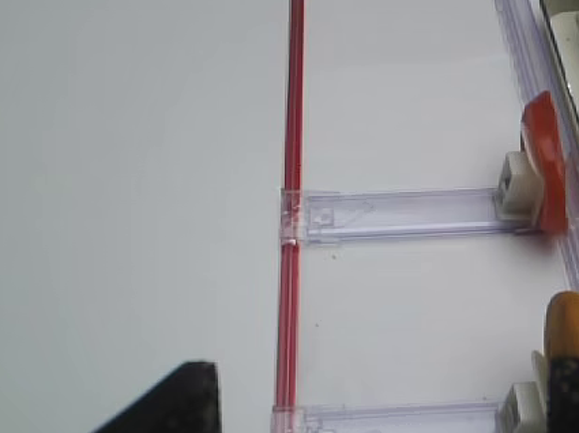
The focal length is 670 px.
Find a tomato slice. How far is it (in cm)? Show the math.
Location: (542, 143)
Endpoints: (534, 99), (557, 233)
Size in pixels = √((557 - 534)² + (233 - 99)²) = 136 px
Real size ≈ 8.0 cm
Distance = focal length × real size / size in pixels = 670 × 8.0 / 136 = 39.4 cm
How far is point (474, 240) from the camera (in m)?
0.402
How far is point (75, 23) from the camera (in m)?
0.518
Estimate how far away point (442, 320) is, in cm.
37.2
